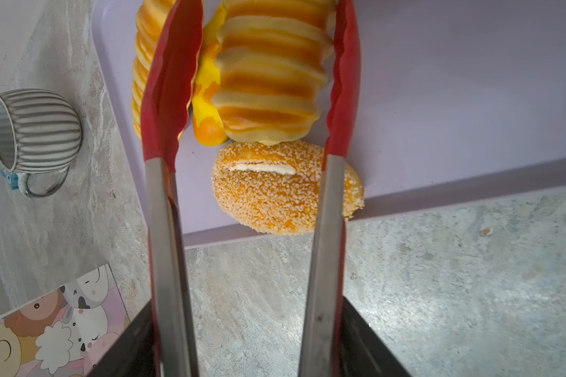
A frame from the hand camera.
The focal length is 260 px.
<question>Tell me how far into the scene the tray at pixel (474, 89) sits, measured from the camera. Roughly is fine.</question>
<answer>0.14 m</answer>
<question>Left or right of the claw is the tray at pixel (474, 89)?</question>
<answer>right</answer>
<question>What distance is the braided loaf at pixel (274, 48) from the robot's fingertips? Roughly is fine.</question>
<answer>0.11 m</answer>
